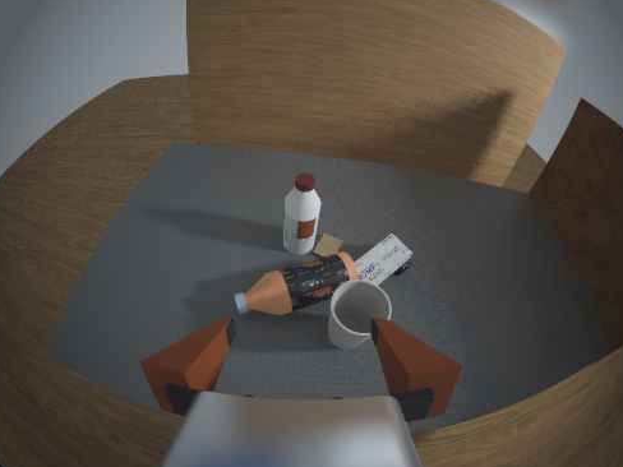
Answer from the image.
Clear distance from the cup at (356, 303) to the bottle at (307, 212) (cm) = 12.6
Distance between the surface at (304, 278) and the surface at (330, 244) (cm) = 13.8
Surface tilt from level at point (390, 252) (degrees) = 19
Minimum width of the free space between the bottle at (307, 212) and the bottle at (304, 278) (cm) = 4.4
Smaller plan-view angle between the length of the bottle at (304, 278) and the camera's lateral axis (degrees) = 23
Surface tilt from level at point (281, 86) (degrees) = 90
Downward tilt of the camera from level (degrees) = 49
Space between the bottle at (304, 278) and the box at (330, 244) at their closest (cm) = 1.6
